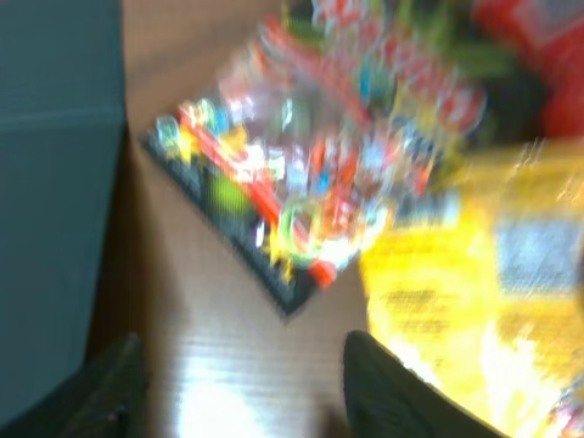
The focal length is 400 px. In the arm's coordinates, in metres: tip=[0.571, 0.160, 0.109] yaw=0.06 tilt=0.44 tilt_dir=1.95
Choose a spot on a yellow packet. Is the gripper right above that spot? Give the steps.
Yellow packet: at (482, 315)
Going straight down, the gripper lands at: (267, 286)
Offset right in the picture ≈ 0.092 m
Offset up in the picture ≈ -0.008 m
Picture right, in the arm's axes = (cos(yaw), sin(yaw)) = (cos(0.06), sin(0.06)) = (0.998, 0.060)
Picture up, in the arm's axes = (-sin(yaw), cos(yaw)) = (-0.060, 0.998)
Move = offset right · picture right + offset up · picture up = 0.092 · (0.998, 0.060) + (-0.008) · (-0.060, 0.998) = (0.092, -0.002) m
Target = tip + move = (0.571, 0.160) + (0.092, -0.002) = (0.663, 0.158) m
Length of the move = √(0.092² + (-0.002)²) = 0.092 m
Lined up (within 0.02 m)? 0.092 ≥ 0.02, so no
